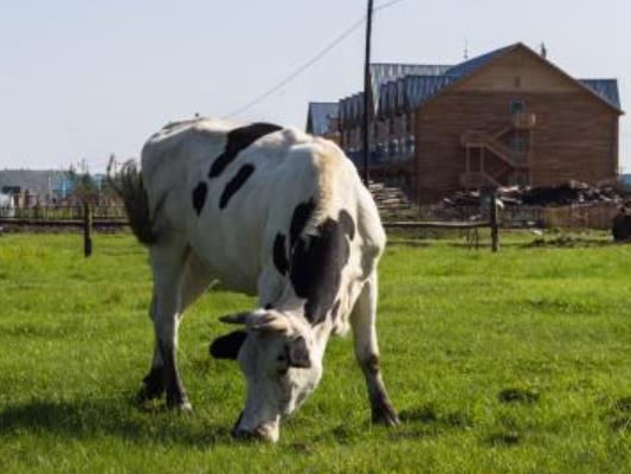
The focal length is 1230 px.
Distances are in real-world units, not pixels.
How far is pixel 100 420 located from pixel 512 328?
245 inches

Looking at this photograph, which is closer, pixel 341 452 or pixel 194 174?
pixel 341 452

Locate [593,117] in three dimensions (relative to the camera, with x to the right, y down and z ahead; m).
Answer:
(16.40, -7.02, 72.77)

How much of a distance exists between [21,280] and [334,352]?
10.4m

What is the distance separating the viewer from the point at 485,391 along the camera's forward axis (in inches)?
361

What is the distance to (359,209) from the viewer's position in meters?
8.18

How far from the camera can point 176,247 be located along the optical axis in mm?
9792

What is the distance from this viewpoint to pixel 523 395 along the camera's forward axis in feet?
29.1

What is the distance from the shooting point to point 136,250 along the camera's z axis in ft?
101

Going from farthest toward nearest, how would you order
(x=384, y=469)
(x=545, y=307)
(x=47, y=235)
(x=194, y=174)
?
1. (x=47, y=235)
2. (x=545, y=307)
3. (x=194, y=174)
4. (x=384, y=469)

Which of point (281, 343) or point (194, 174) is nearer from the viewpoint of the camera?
point (281, 343)

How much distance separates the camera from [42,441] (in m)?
7.46

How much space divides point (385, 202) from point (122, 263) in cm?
3661

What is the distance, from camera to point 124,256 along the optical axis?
91.0 ft

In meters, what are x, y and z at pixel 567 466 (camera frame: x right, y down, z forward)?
(1.34, 1.21, 6.54)

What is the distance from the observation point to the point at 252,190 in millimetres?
8650

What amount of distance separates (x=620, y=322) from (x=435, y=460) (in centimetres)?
760

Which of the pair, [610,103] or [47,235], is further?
[610,103]

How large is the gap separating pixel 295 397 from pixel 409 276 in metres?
14.3

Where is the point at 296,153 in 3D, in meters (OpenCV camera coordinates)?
(-0.13, -0.58, 8.53)

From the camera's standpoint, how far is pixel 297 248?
25.0ft

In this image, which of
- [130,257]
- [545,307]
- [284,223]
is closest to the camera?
[284,223]

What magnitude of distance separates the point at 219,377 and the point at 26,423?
2144 mm
